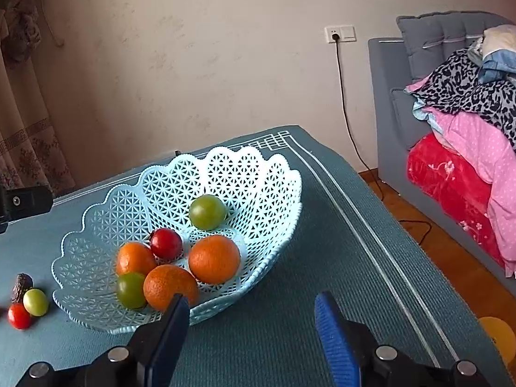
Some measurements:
Would the orange tomato @ 134,256 be on the left or right hand side of a person facing the camera head-on?
right
Suppose the photo fades out column by column, beginning on the left. Is the orange tomato @ 134,256 gone before the middle of the picture?
yes
